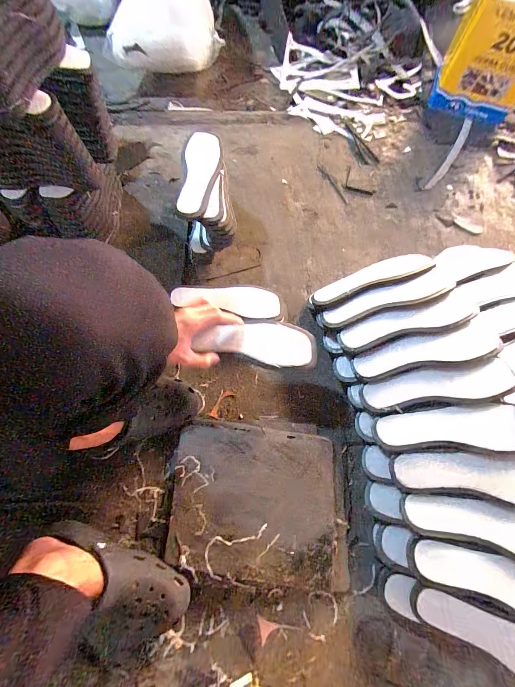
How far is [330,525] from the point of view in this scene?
1.691 ft

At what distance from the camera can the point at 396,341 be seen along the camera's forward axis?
562mm

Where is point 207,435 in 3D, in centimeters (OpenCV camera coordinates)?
(-9.5, 17.5, 56.7)

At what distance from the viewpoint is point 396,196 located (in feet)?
2.76

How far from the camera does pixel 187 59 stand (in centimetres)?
97.4

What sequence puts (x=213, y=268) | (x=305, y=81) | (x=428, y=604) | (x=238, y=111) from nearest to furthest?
(x=428, y=604)
(x=213, y=268)
(x=238, y=111)
(x=305, y=81)

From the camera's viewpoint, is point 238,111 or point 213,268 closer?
point 213,268

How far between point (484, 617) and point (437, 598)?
0.200 feet

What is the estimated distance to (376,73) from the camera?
1.05 metres

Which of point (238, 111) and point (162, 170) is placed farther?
point (238, 111)

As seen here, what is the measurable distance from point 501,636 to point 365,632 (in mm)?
189

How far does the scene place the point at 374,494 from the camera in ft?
1.74

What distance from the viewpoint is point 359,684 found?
0.46 m

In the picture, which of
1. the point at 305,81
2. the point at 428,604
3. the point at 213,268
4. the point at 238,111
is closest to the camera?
the point at 428,604

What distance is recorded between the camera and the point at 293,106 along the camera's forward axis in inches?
40.30

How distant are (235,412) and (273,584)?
0.29 metres

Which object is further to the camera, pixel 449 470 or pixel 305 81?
pixel 305 81

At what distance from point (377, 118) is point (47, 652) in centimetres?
148.7

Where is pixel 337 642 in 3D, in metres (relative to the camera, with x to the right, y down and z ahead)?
(0.130, 0.482, 0.481)

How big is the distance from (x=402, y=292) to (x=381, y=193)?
1.346 feet

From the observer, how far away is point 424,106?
955 millimetres

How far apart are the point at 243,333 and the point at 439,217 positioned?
0.68m

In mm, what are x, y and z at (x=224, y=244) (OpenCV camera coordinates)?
(-76, -229, 693)
